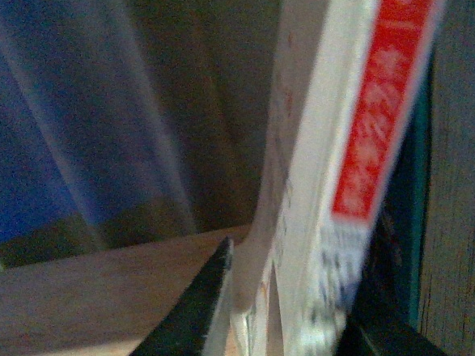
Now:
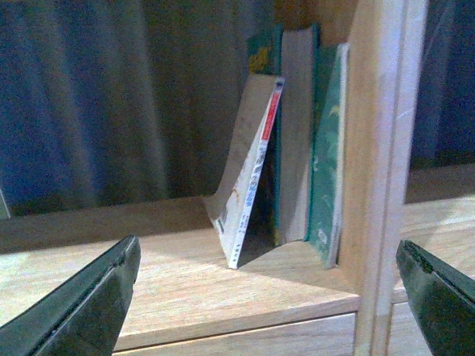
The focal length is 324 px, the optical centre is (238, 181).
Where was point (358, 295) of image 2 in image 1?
out of view
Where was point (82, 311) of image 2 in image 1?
on the gripper
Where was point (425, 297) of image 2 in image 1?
on the gripper
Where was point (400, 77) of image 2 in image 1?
out of view
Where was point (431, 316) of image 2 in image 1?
on the gripper
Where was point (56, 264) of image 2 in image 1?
out of view
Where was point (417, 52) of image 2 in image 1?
out of view
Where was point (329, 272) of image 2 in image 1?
out of view
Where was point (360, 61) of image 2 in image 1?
out of view
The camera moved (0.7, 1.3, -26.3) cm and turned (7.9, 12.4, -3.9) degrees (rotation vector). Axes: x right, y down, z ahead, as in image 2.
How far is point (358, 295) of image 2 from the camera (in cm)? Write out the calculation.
Same point in image 1: out of view, so can't triangulate
Depth ≈ 32.0 cm
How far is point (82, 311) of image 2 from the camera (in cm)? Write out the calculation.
Same point in image 1: it moves with the camera, so can't triangulate
Depth ≈ 7.2 cm
